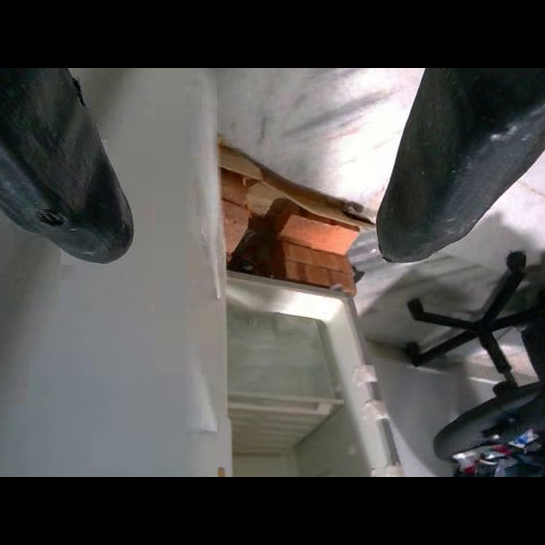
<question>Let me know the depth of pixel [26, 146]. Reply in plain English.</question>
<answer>I'd estimate 6.3 cm.</answer>
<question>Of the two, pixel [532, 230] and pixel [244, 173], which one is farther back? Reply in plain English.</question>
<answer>Pixel [532, 230].</answer>
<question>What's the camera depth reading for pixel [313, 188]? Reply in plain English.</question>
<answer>Approximately 100.3 cm.</answer>
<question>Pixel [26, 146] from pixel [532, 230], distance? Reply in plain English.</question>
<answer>roughly 141.3 cm</answer>
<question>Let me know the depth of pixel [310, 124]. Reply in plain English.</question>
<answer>It's 88.2 cm away.</answer>
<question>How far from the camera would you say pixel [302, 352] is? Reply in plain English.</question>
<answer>92.1 cm from the camera.</answer>
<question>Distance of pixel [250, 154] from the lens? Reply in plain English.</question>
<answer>It's roughly 91.8 cm from the lens.</answer>
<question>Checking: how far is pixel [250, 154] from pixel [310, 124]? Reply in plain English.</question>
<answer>Best guess: 15.1 cm.</answer>
